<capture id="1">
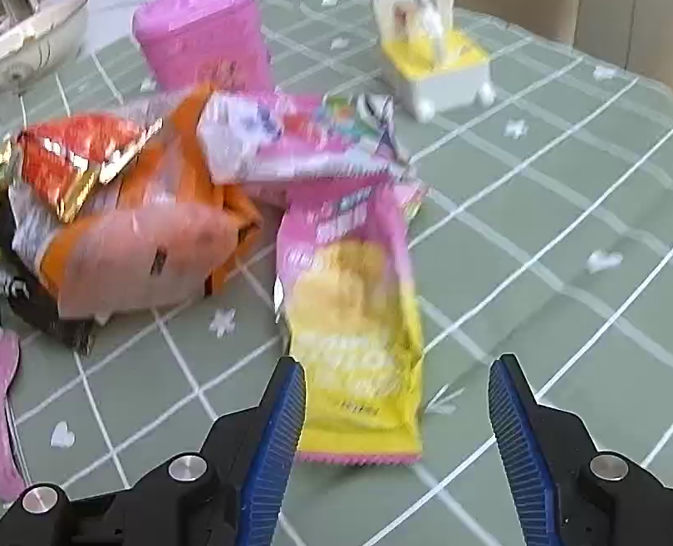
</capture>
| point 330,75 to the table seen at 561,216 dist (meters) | 0.210 |
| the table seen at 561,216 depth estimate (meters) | 0.233 |
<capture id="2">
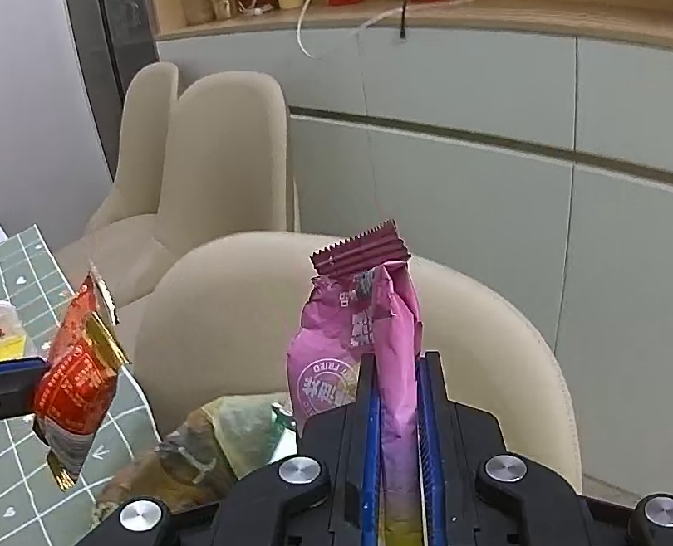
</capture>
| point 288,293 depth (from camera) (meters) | 0.362 |
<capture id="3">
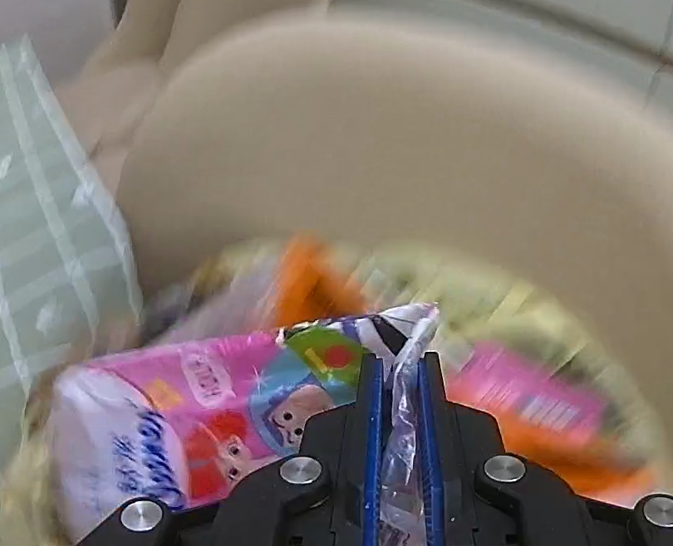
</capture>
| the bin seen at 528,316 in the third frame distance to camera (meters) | 0.208 |
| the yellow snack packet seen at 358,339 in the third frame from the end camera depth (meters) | 0.200 |
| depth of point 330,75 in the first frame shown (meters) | 0.362 |
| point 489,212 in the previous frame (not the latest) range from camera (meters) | 0.866 |
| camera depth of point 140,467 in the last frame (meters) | 0.125 |
